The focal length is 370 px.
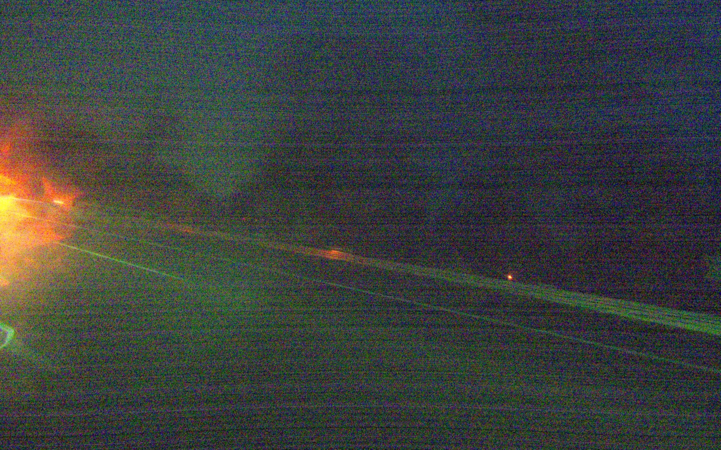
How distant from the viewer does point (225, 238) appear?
18450 mm

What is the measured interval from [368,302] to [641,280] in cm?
3688

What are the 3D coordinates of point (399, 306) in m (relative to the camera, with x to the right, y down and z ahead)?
(0.89, 1.63, 8.71)

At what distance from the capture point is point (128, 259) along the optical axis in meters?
9.83

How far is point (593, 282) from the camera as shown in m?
10.6

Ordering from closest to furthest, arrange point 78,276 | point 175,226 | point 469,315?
point 78,276, point 469,315, point 175,226

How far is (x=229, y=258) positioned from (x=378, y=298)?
6743mm

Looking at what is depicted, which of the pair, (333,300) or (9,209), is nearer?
(333,300)

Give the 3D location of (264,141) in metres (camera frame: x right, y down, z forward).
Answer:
(-6.09, -5.61, 23.15)

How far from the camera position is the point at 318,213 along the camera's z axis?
25124 millimetres

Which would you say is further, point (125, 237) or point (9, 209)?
point (125, 237)

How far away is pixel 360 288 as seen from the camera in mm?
10561

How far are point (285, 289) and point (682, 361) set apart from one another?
800 cm

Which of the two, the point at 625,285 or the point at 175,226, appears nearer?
the point at 625,285

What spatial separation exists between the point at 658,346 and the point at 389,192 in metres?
20.8

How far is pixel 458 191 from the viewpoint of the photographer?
2138 cm

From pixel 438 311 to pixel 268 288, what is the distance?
13.4 feet

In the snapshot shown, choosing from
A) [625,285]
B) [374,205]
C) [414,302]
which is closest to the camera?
[414,302]

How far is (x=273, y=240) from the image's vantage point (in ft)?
55.6

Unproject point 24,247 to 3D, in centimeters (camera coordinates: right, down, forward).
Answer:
(-882, 31, 968)

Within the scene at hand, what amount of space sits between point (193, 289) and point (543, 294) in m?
9.59

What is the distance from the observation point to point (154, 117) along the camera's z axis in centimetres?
4624

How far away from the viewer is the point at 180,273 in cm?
896
